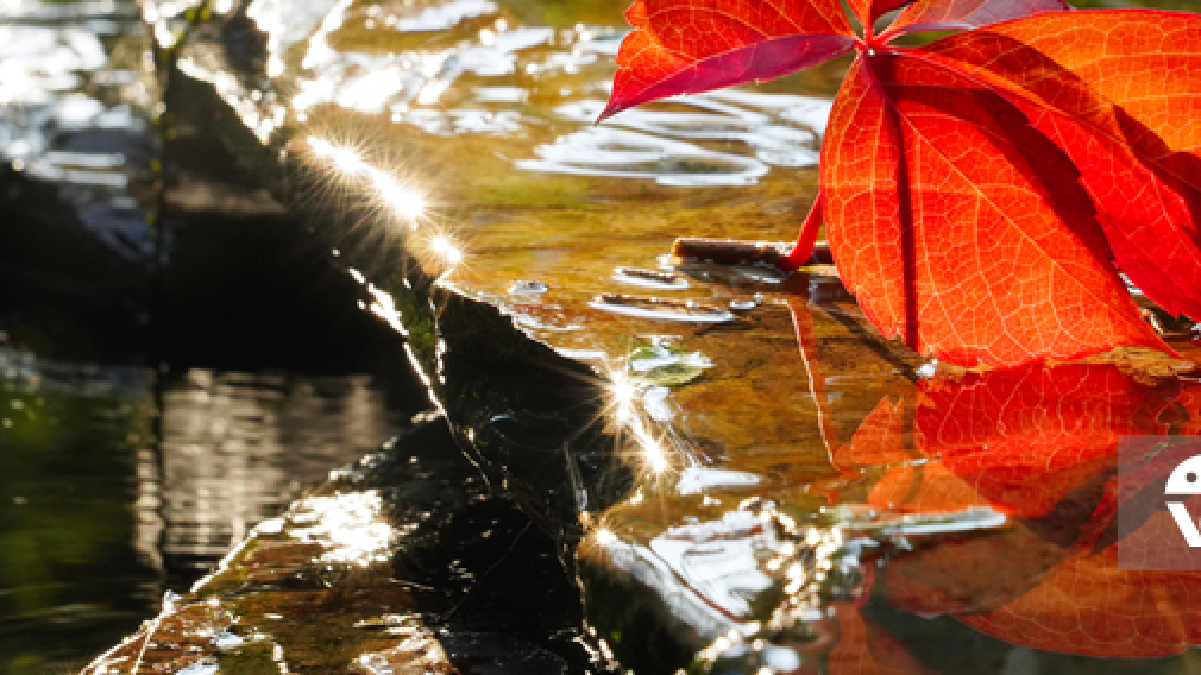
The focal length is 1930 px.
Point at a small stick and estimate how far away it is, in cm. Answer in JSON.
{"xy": [745, 253], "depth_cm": 34.8}
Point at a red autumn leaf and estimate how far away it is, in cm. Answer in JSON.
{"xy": [1011, 103], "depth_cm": 28.6}
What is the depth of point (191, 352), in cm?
51.4
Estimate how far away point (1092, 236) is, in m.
0.284
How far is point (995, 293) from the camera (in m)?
0.287
